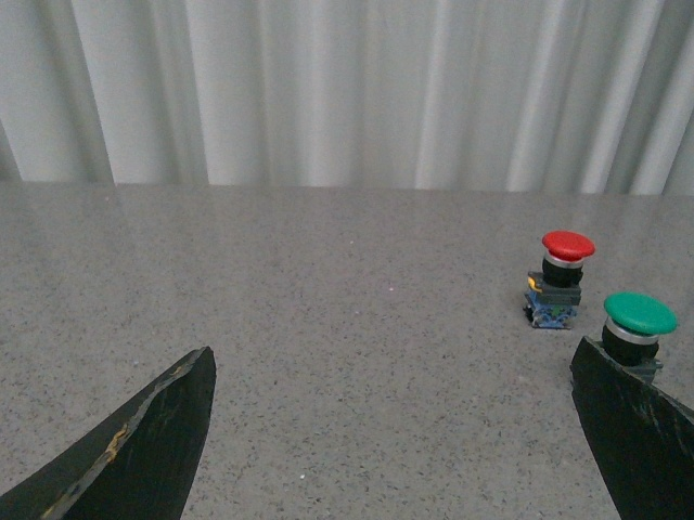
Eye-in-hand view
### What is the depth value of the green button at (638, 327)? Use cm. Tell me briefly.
Looking through the camera, the green button at (638, 327) is about 25.1 cm away.

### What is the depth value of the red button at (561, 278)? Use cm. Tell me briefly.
Looking through the camera, the red button at (561, 278) is about 34.1 cm away.

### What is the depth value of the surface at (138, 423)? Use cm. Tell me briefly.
Looking through the camera, the surface at (138, 423) is about 7.1 cm away.

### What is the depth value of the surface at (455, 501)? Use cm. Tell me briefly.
Looking through the camera, the surface at (455, 501) is about 23.0 cm away.

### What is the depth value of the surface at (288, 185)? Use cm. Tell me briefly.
Looking through the camera, the surface at (288, 185) is about 68.7 cm away.

